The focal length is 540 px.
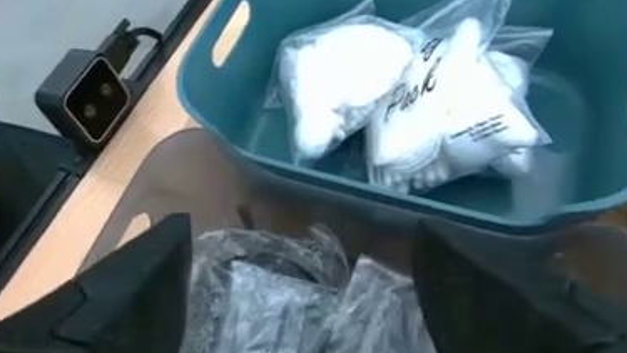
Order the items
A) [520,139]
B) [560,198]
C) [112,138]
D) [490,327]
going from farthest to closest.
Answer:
[112,138] > [560,198] > [520,139] > [490,327]

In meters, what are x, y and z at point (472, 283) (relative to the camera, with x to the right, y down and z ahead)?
(0.024, 0.016, 0.087)

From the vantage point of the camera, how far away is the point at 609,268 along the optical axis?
8.02 inches

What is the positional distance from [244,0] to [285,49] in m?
0.04

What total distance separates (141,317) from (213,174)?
0.19 m

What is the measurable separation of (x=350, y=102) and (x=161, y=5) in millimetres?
1420

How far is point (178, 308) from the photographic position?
0.09m

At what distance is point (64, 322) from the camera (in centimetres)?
6.1

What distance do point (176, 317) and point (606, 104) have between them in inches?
10.36

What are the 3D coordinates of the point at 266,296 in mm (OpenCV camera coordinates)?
(-21, 52, 239)

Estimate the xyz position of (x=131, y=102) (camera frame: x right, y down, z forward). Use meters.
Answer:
(-0.124, -0.050, 0.351)

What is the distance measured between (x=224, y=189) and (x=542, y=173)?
0.16 m

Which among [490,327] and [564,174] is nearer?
[490,327]

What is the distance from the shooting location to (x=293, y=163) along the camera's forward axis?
31.1cm

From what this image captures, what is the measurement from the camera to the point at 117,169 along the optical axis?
0.33 metres

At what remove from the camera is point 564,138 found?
30.0cm

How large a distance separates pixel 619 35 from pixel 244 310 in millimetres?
219

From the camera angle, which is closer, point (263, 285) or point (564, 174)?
point (263, 285)

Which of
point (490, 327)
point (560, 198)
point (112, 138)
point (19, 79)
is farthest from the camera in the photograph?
point (19, 79)

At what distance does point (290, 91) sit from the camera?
0.965ft

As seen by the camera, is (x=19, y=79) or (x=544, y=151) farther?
(x=19, y=79)

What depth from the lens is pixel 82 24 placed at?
5.066ft

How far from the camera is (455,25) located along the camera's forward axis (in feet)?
0.87
